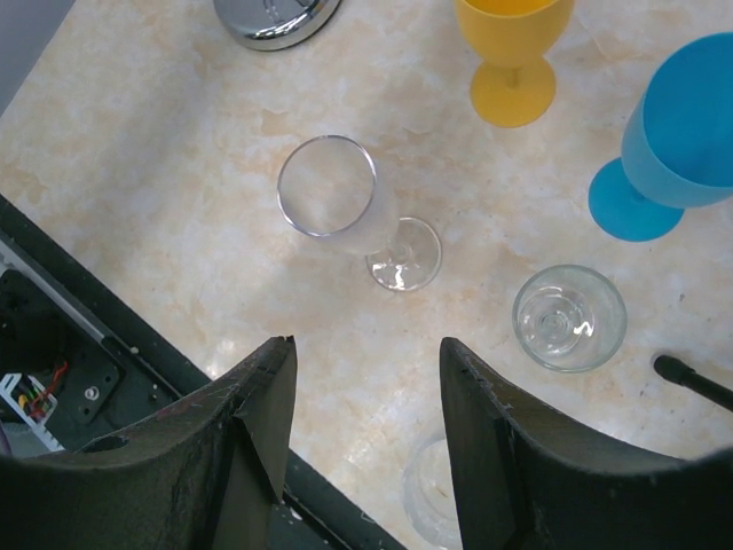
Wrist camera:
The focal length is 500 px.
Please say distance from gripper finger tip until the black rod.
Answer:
323 mm
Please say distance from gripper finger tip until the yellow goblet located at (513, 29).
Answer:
244 mm
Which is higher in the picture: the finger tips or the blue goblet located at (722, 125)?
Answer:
the blue goblet located at (722, 125)
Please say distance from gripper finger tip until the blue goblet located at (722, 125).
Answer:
287 mm
